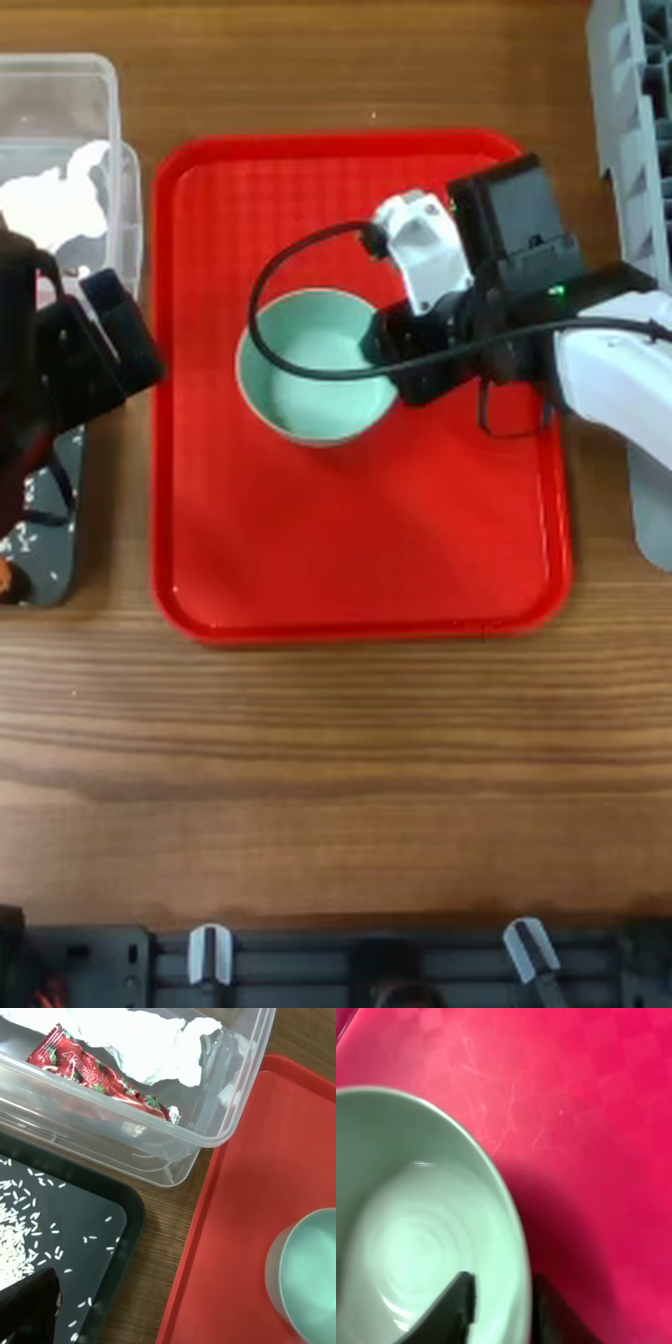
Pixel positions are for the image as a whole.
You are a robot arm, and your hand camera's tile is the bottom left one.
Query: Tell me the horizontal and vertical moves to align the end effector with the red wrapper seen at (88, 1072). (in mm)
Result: left: 106 / up: 39
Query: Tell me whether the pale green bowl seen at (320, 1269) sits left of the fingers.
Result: no
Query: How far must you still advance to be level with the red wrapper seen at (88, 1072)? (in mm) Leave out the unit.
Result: 205
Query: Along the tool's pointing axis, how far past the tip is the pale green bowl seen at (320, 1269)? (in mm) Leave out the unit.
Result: 161
